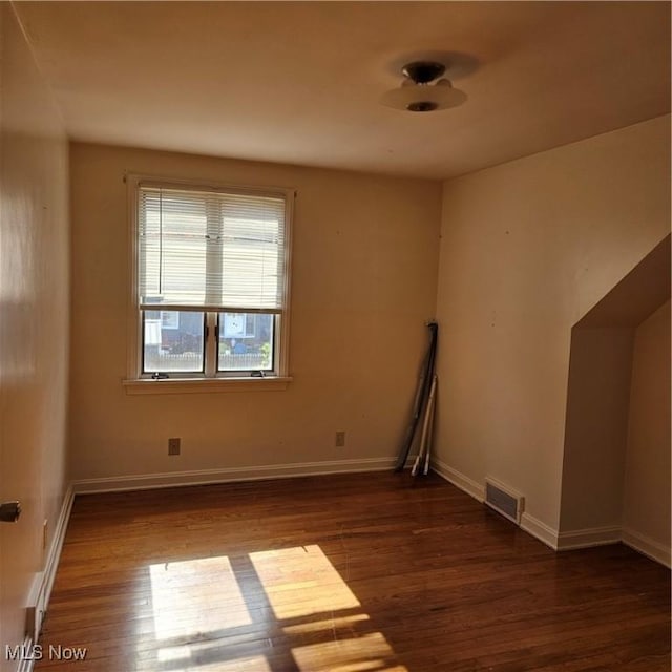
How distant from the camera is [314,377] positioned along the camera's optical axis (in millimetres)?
4180

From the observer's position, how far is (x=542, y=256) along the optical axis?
10.8 ft

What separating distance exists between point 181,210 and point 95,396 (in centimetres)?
137

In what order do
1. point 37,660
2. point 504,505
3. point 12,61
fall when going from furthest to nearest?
point 504,505 → point 37,660 → point 12,61

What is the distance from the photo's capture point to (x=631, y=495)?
3.24 m

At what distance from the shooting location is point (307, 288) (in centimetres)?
409

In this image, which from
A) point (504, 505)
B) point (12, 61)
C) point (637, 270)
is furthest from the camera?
point (504, 505)

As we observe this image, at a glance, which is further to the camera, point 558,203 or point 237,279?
point 237,279

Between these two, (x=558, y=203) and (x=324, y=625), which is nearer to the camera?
(x=324, y=625)

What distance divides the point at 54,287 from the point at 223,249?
1.33m

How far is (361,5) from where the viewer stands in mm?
1660

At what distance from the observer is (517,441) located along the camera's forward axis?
11.5 ft

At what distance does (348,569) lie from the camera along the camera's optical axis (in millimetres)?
2865

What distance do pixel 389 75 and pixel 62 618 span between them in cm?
261

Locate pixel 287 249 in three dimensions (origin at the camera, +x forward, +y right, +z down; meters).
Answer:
(4.01, -0.35, -0.63)

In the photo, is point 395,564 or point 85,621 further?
point 395,564

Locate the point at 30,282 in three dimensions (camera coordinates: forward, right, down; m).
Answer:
(2.06, -1.13, -0.20)

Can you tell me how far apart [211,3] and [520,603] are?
9.01ft

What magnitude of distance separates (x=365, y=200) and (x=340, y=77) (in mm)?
1947

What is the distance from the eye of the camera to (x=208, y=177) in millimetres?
3795

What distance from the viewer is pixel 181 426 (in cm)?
390

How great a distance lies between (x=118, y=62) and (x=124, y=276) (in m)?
1.75

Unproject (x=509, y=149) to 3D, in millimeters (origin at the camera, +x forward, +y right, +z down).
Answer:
(3266, 1022, -1096)
